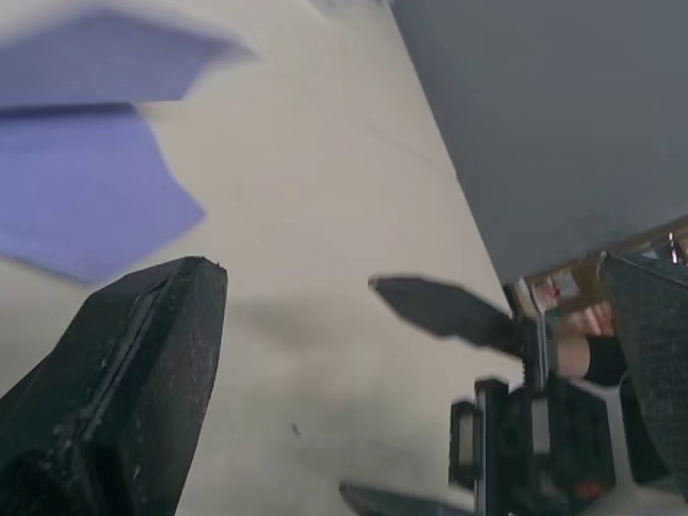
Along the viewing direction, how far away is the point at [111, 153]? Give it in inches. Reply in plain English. The point at [111, 153] appears at a camera distance of 8.9 inches.
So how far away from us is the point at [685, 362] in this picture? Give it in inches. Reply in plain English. The point at [685, 362] sits 3.0 inches from the camera.
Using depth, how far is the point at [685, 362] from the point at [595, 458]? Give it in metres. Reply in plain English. The real-world distance between the point at [685, 362] and the point at [595, 458] is approximately 0.143 metres.
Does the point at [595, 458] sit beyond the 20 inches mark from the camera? no
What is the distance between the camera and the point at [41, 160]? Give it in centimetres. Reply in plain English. In camera coordinates, the point at [41, 160] has a depth of 19.7 centimetres.
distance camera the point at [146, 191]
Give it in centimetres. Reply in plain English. The camera is separated from the point at [146, 191] by 23.6 centimetres.
